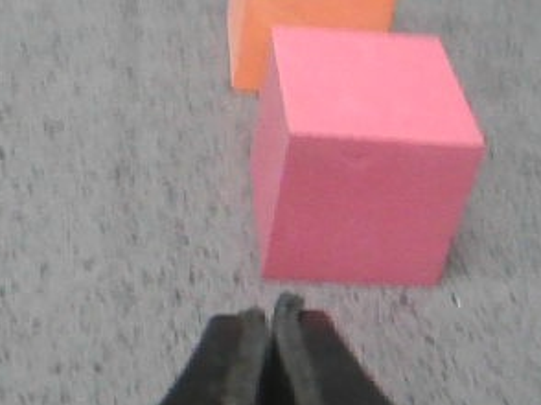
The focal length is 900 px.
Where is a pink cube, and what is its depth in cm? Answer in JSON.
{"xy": [368, 148], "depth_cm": 26.1}
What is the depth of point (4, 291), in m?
0.28
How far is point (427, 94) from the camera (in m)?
0.28
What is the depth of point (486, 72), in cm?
41.6
